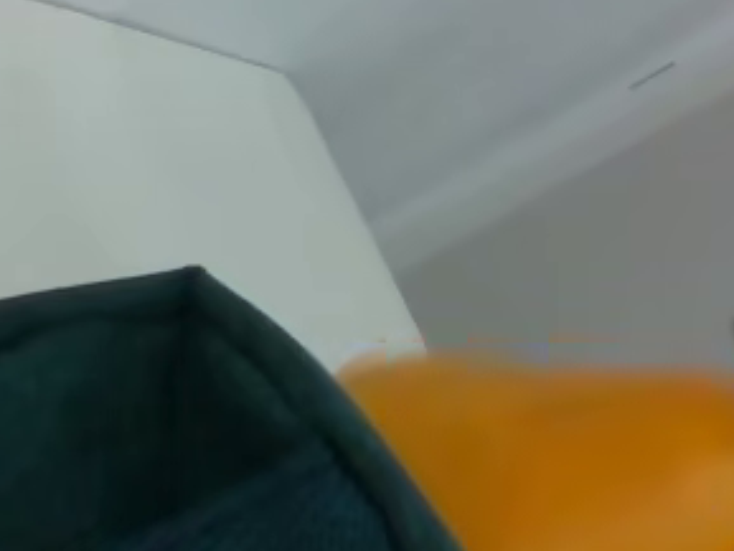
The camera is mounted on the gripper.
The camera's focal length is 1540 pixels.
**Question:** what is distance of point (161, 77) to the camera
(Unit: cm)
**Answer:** roughly 73.6 centimeters

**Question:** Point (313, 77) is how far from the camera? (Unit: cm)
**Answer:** roughly 92.9 centimeters

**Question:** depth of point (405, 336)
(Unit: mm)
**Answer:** roughly 870 millimeters

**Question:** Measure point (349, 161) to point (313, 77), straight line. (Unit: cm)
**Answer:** roughly 23.6 centimeters

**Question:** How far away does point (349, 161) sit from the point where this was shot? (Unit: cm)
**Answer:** roughly 116.2 centimeters

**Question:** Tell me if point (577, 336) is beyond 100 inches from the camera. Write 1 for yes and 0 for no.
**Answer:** 0

